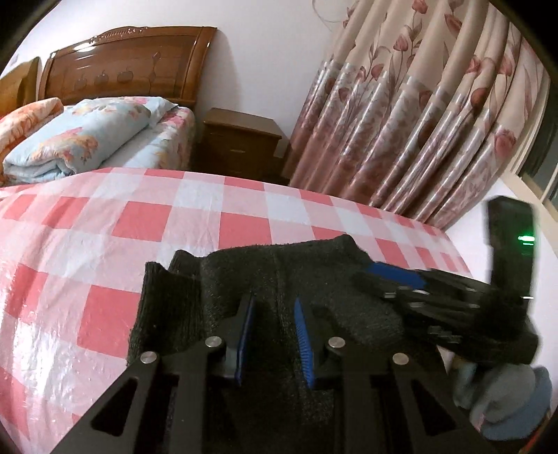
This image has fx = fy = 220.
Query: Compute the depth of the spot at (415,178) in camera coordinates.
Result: 45.5 cm
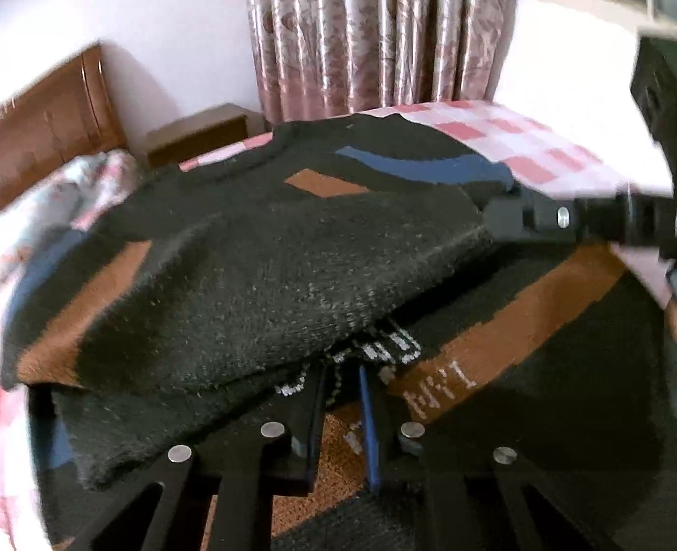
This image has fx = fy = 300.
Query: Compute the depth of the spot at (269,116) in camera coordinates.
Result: 124.9 cm
